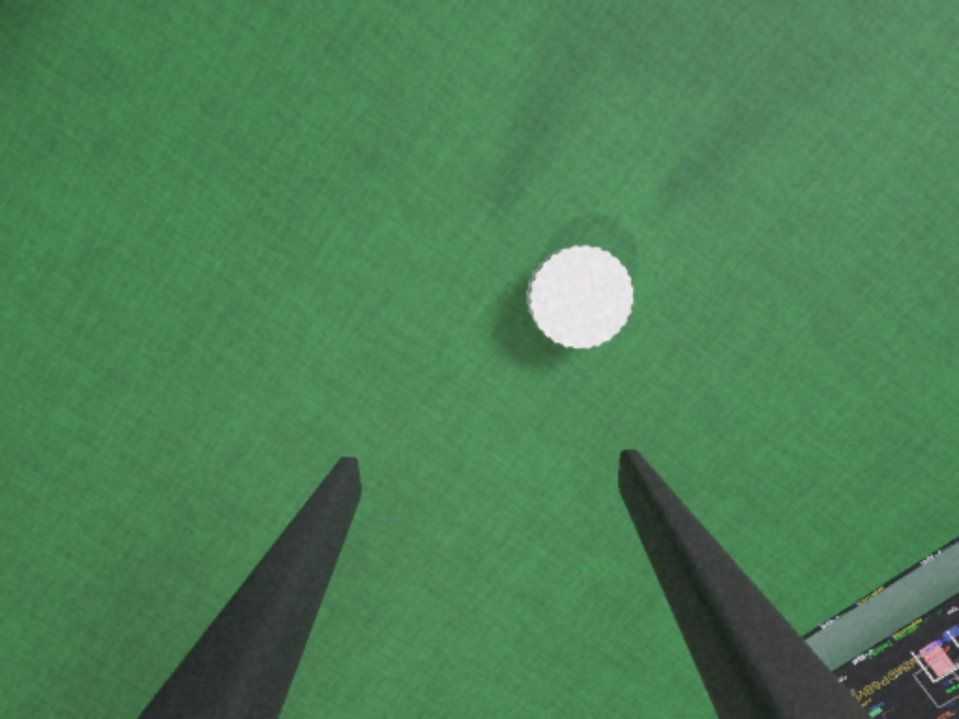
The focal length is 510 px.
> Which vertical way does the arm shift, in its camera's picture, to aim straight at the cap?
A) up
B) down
A) up
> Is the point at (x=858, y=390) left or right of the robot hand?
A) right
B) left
A) right
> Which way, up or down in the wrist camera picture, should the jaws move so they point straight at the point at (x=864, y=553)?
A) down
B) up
A) down
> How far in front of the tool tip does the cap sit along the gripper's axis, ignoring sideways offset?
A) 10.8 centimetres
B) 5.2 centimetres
A) 10.8 centimetres
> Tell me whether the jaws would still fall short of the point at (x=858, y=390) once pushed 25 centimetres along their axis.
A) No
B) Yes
A) No
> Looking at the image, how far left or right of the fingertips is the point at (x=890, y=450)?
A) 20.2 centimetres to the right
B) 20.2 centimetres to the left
A) 20.2 centimetres to the right
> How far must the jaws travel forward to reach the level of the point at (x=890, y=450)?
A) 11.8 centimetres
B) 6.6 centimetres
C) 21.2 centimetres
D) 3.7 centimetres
A) 11.8 centimetres
